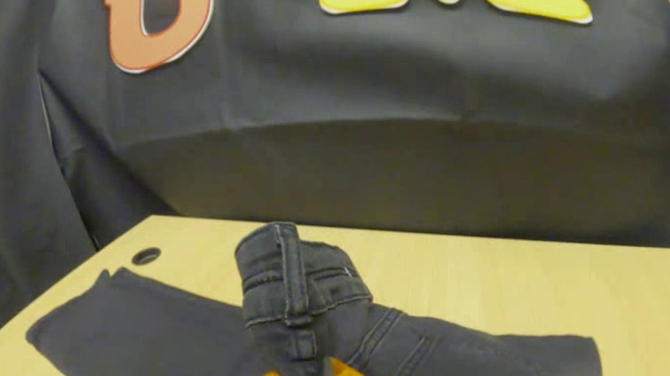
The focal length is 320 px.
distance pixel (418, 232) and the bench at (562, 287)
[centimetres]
24.7

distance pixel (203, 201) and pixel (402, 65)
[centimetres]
45.2

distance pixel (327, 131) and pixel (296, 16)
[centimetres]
20.5

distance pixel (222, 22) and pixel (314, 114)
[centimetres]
24.6

